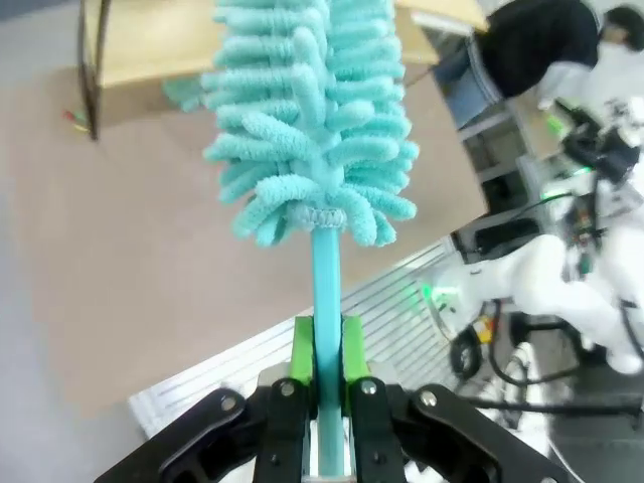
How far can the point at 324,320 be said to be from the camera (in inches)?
4.83

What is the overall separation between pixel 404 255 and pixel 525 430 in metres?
0.888

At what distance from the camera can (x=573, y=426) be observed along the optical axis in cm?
245.3

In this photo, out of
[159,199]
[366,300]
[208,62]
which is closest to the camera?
[208,62]

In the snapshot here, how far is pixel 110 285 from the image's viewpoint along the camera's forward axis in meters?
0.519

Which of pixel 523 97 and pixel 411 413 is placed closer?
pixel 411 413

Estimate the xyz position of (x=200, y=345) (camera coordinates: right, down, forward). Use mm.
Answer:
(-209, 166, 583)

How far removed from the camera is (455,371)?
109.5cm

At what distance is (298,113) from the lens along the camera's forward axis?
0.348 ft

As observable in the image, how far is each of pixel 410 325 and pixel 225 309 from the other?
59.4 cm

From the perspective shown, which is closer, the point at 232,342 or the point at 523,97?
the point at 232,342

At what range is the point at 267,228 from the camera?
11.4 centimetres

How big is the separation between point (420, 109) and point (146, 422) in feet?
3.526

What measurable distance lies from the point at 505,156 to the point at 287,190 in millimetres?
3428

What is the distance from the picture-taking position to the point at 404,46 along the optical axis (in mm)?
775

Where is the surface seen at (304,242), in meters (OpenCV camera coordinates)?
(-0.039, -0.012, 0.726)

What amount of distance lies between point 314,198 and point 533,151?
1.964m

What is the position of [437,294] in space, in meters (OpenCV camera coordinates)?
(0.343, 0.141, 1.065)

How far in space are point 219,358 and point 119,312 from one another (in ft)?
0.897

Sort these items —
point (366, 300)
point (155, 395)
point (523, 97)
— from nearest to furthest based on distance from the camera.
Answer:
point (155, 395) < point (366, 300) < point (523, 97)

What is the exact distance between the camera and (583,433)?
7.535 ft

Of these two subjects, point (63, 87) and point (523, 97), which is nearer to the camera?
point (63, 87)

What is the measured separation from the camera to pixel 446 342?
1.089m
